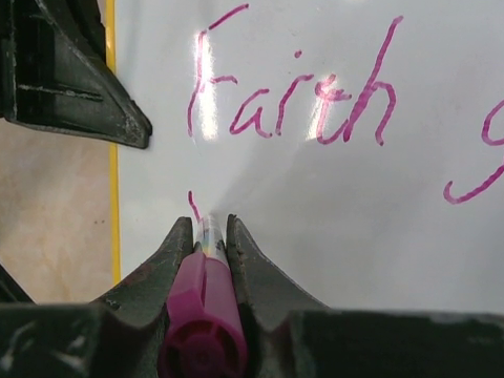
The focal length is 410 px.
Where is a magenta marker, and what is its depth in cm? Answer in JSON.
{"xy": [204, 318], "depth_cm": 7.0}
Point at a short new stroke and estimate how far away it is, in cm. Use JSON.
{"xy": [193, 204], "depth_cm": 22.7}
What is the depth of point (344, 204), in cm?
18.6
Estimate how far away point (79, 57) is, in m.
0.22
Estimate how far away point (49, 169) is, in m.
0.43
